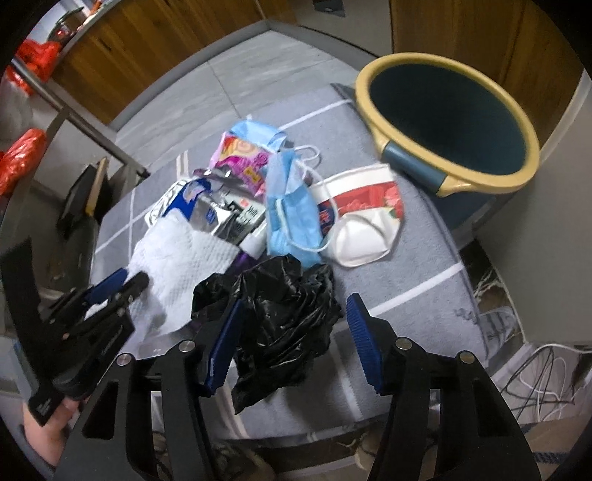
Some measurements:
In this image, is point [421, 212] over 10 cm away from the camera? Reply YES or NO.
YES

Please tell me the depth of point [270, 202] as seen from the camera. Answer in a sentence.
Point [270, 202] lies at roughly 18.2 cm from the camera.

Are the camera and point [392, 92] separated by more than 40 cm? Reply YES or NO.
NO

